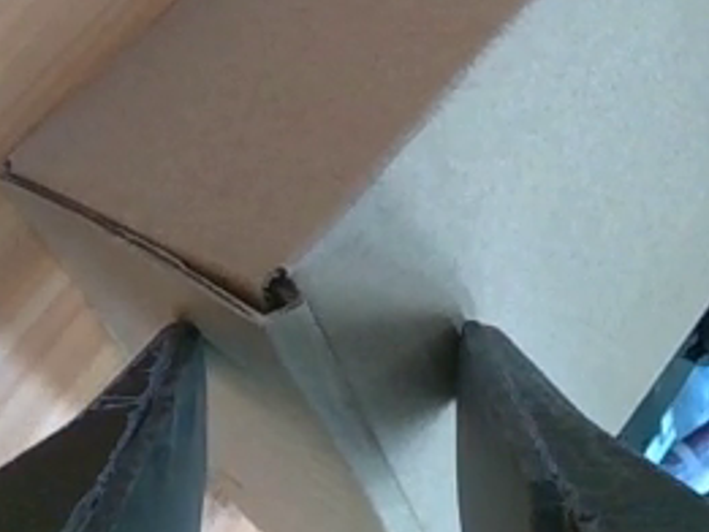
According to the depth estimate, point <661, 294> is 7.4 inches from the camera.
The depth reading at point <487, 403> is 4.7 inches.
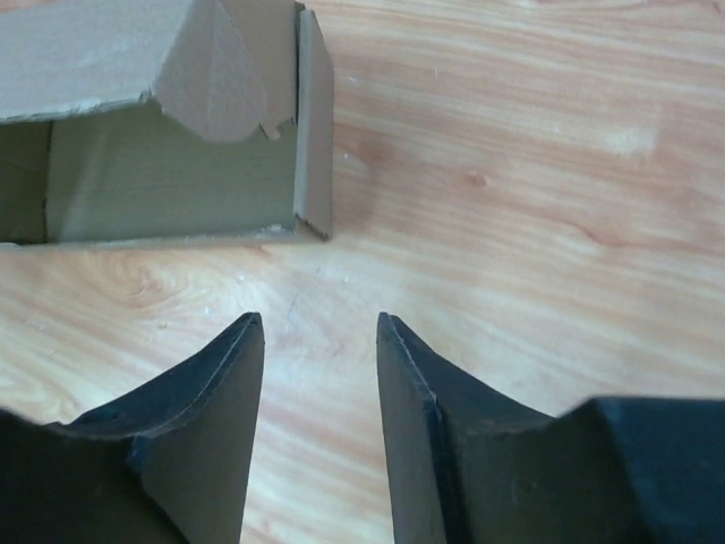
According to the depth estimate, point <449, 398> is 3.4 inches from the camera.
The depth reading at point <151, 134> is 10.4 inches.
